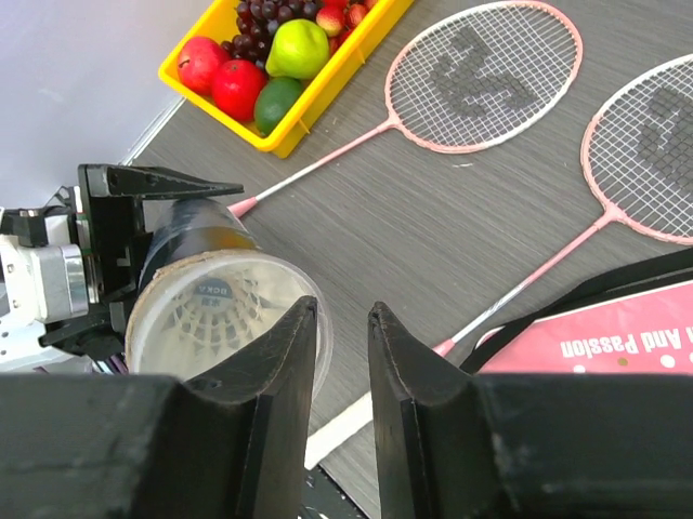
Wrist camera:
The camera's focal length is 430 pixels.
Q: Judging from the image, how far is the surface at (x=125, y=478) from the surface at (x=284, y=49)?
A: ~0.567 m
Q: Under 1.1 m from the camera, the surface at (x=406, y=121)?
A: yep
Q: Report the depth value at the surface at (x=27, y=313).
A: ~0.236 m
Q: What distance is there between the surface at (x=133, y=39) and the surface at (x=406, y=121)?
A: ~0.435 m
Q: Which is further off, the surface at (x=284, y=49) or the surface at (x=133, y=39)?
A: the surface at (x=133, y=39)
Q: Depth estimate for the surface at (x=125, y=478), please.
A: ~0.030 m
